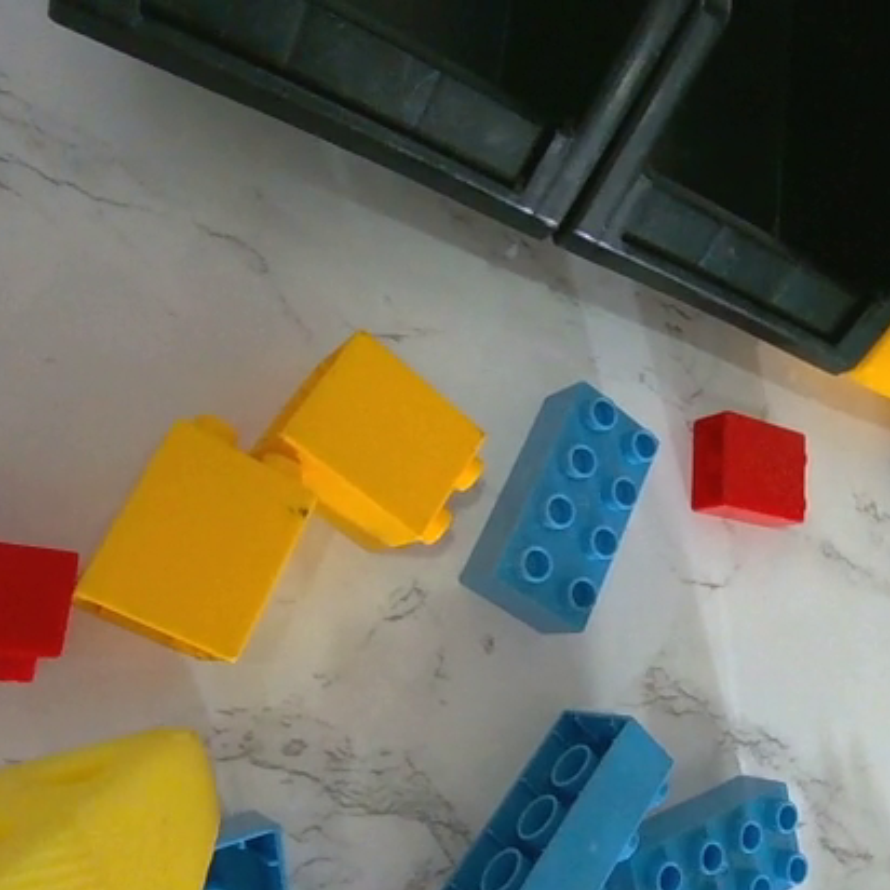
<question>The yellow lego @ (376, 441) — how wide is it in reality? [metres]</question>
<answer>0.042 m</answer>
<question>Order the blue lego @ (718, 854) and the yellow lego @ (376, 441) by distance to the camera: which is closest?</question>
<answer>the yellow lego</answer>
<question>Tell me the distance from the camera to the blue brick @ (526, 886). [metres]</question>
<answer>0.193 m</answer>
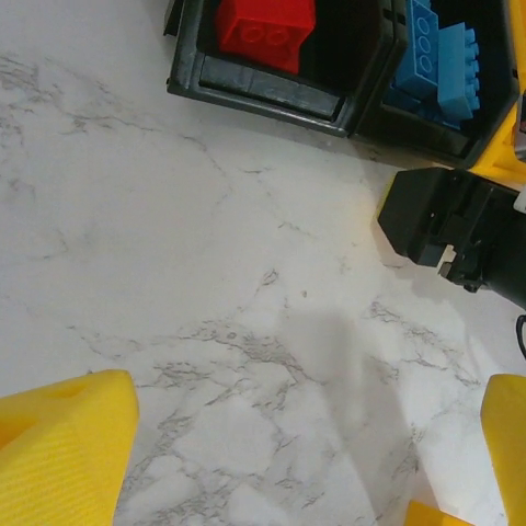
<question>The blue lego @ (458, 49) — how wide is it in reality? [metres]</question>
<answer>0.027 m</answer>
<question>Order the binned red lego @ (266, 32) and the blue lego @ (458, 49) by distance to the camera: which is closest?</question>
<answer>the binned red lego</answer>
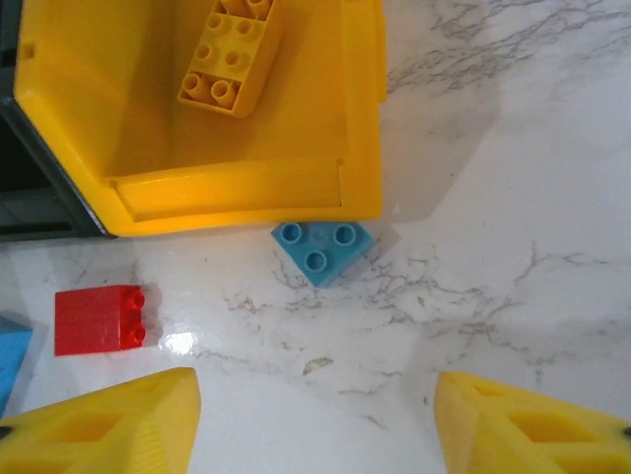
<question>The red lego @ (97, 320) — how wide is it in reality? [metres]</question>
<answer>0.041 m</answer>
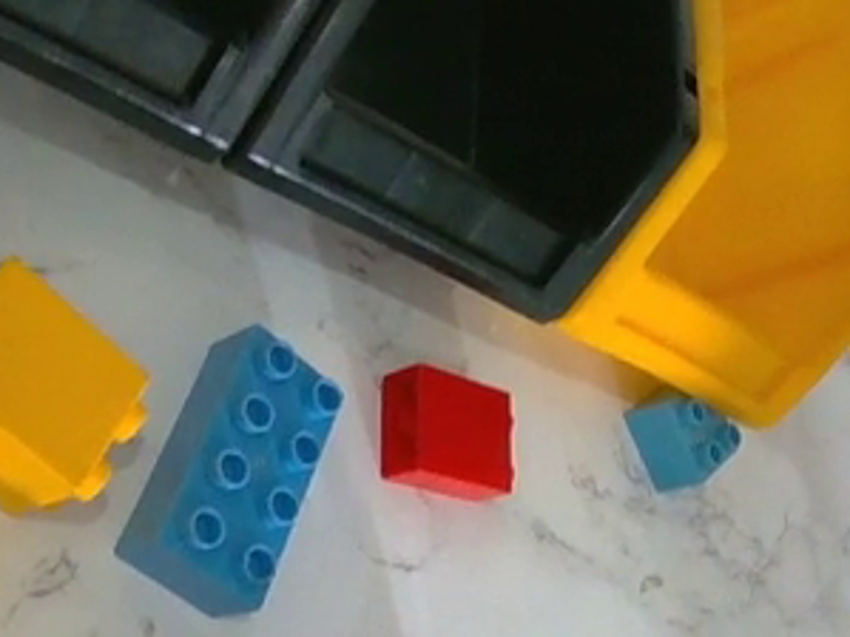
<question>The blue brick @ (206, 533) — how wide is it in reality? [metres]</question>
<answer>0.036 m</answer>
